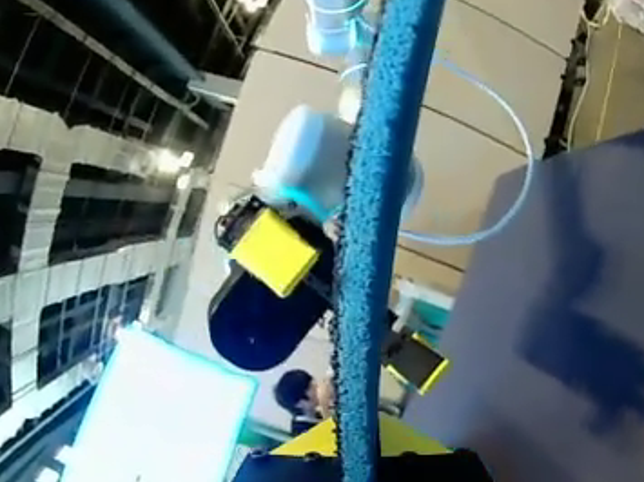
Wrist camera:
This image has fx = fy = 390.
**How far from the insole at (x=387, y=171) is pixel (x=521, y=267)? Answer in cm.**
73.9

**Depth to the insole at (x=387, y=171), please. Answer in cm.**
5.0

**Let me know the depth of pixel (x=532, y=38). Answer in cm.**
197.8

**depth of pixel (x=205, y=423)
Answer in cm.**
135.8

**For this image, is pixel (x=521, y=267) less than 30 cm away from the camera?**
no

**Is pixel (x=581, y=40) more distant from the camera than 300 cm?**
no

